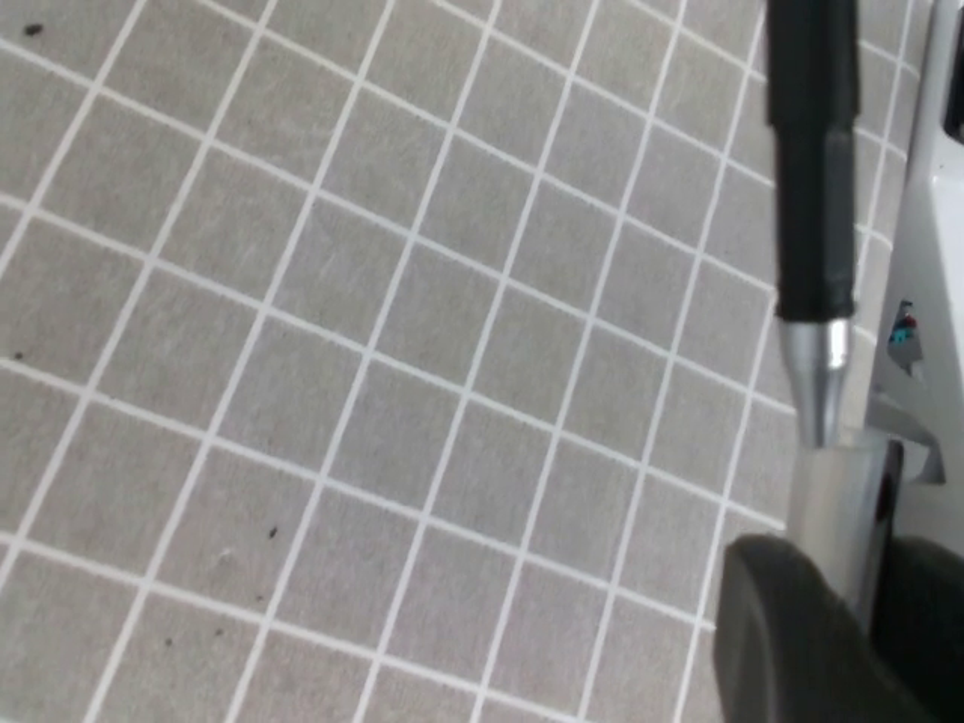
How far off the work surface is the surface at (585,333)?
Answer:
0 mm
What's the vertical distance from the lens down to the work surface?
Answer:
306 mm
